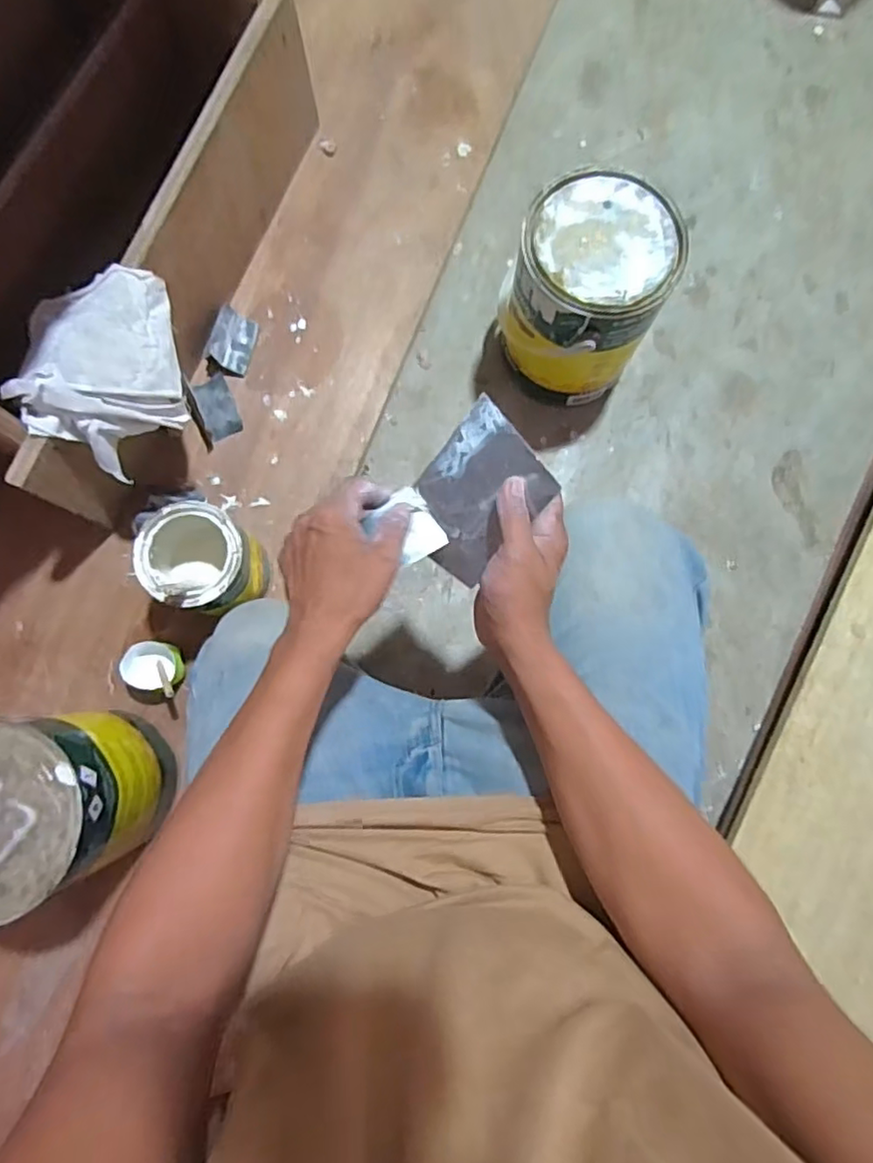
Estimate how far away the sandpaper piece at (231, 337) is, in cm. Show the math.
Edges: (242, 315), (221, 372)
Actual size ≈ 7.6 cm
Size in pixels = sqrt((242 - 221)^2 + (372 - 315)^2) = 61 px
Focal length ≈ 630 px
Distance = focal length * actual size / size in pixels = 630 * 7.6 / 61 = 78.5 cm
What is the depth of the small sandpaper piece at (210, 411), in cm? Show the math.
Edges: (185, 383), (213, 447)
Actual size ≈ 8.3 cm
Size in pixels = sqrt((213 - 185)^2 + (447 - 383)^2) = 70 px
Distance = focal length * actual size / size in pixels = 630 * 8.3 / 70 = 74.7 cm
